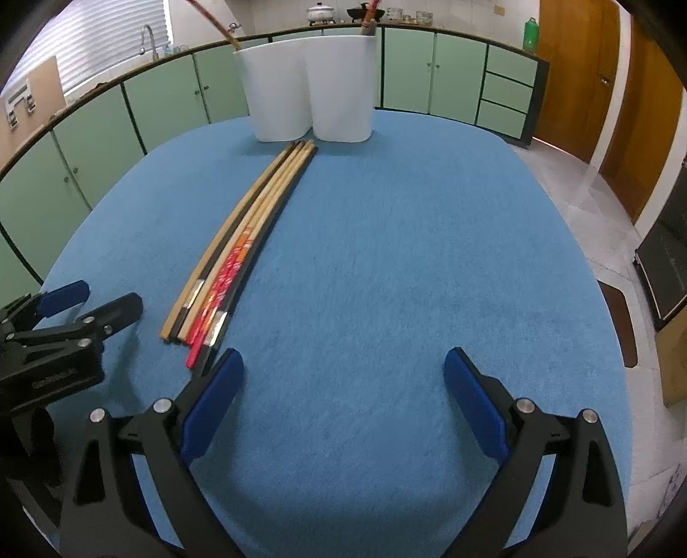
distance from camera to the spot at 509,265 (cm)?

15.1 centimeters.

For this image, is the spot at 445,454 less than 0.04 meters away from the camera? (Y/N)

N.

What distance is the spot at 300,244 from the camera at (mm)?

165 millimeters.

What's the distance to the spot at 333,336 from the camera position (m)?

0.127 meters.

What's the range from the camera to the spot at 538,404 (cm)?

9.6 centimeters.

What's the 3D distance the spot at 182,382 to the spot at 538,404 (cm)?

18.4 centimeters.

